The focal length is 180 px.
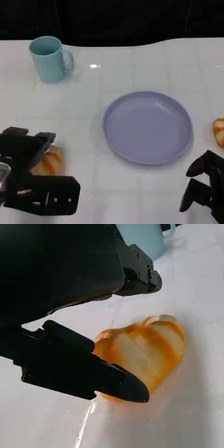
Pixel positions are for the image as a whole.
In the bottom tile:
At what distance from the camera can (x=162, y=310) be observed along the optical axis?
0.26 metres

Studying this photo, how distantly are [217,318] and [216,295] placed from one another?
0.141 feet

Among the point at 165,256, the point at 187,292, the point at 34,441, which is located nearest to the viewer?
the point at 34,441

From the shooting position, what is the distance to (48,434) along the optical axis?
21.0 cm

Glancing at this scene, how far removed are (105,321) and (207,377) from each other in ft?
0.64

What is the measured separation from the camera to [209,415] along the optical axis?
0.448 ft

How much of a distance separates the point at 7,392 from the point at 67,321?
0.556 ft

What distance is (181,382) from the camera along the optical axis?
0.550 ft

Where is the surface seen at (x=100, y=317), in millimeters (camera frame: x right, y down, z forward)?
(-21, -33, 335)

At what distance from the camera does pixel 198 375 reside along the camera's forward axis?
16.4 cm

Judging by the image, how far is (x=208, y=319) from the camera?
0.665 ft

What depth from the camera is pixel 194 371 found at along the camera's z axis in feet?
0.55

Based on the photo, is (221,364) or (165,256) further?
(165,256)

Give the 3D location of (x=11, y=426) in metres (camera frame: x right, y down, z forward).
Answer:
(-0.133, 0.121, 0.252)

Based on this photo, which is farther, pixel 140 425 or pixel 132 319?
pixel 132 319

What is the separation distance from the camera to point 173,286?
0.941ft

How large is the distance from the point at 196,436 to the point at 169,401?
0.04 meters

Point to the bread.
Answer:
(143, 347)
